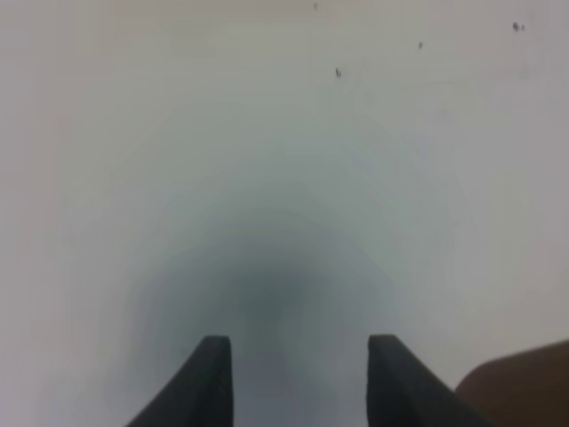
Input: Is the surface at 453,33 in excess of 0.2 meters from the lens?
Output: Yes
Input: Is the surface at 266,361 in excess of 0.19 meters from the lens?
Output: Yes
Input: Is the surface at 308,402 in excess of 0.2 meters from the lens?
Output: Yes
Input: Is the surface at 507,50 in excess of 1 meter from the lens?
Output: No
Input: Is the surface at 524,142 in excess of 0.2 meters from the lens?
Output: Yes
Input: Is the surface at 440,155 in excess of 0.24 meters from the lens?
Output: Yes
